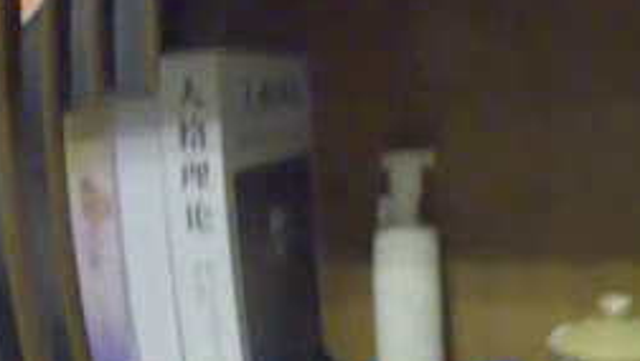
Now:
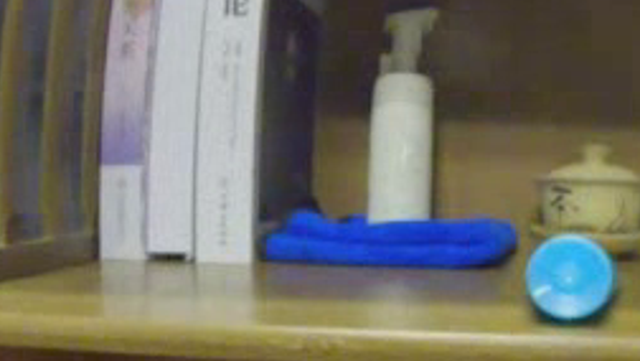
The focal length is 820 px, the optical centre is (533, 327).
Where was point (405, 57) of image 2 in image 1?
[404, 204]
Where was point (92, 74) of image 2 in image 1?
[64, 285]
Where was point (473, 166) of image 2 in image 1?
[489, 308]
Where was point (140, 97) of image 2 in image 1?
[120, 312]
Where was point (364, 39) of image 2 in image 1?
[359, 178]
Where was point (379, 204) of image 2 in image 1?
out of view
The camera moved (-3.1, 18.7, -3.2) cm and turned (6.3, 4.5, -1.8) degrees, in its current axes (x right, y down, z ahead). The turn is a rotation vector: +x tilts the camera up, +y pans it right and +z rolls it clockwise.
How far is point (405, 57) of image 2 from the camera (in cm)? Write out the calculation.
Match in image 1: (404, 204)
Lens distortion: too large to triangulate
Depth ≈ 55.8 cm
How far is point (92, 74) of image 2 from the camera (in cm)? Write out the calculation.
Match in image 1: (64, 285)
Lens distortion: too large to triangulate
Depth ≈ 42.3 cm
